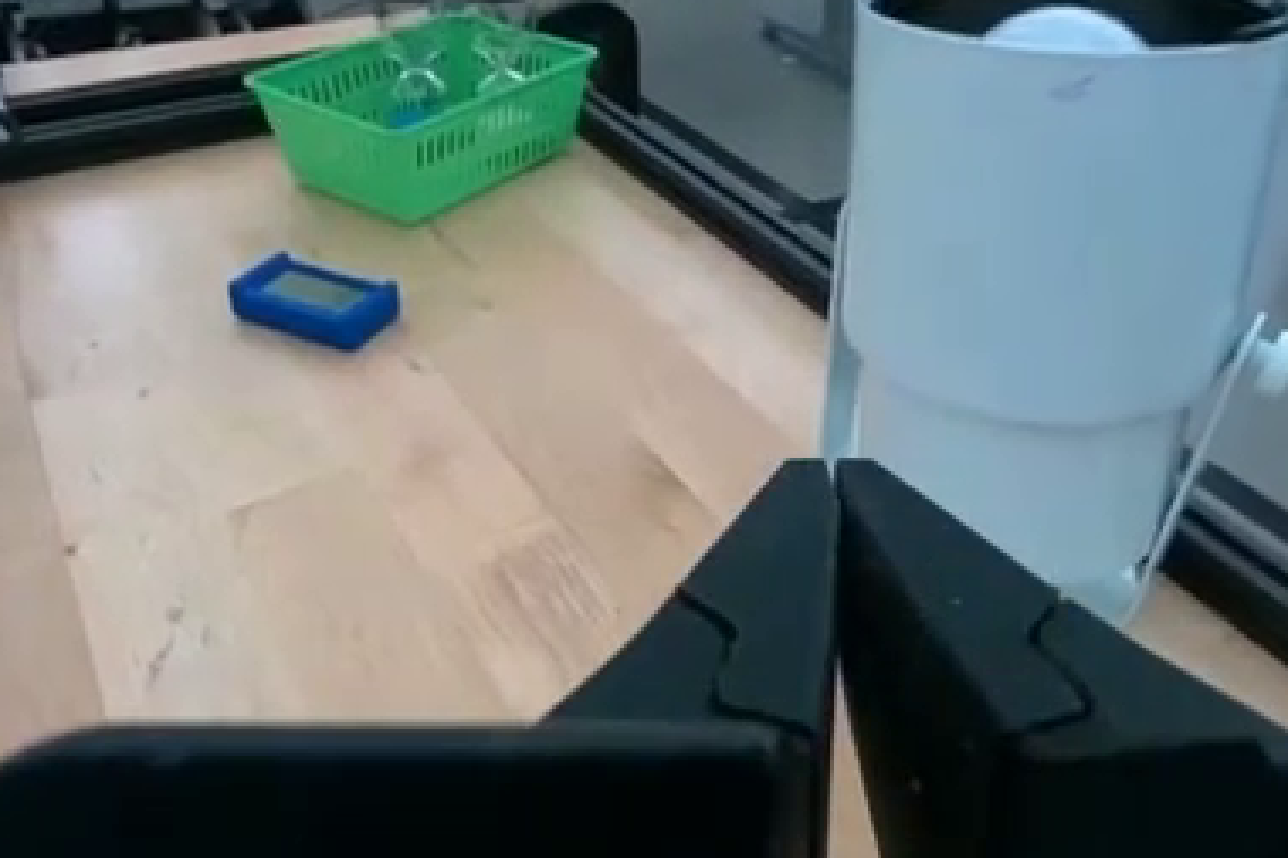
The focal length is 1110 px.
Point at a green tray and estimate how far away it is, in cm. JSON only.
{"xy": [381, 154], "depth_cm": 52.5}
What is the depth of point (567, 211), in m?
0.57
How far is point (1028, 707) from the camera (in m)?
0.06
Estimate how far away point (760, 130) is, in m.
2.70
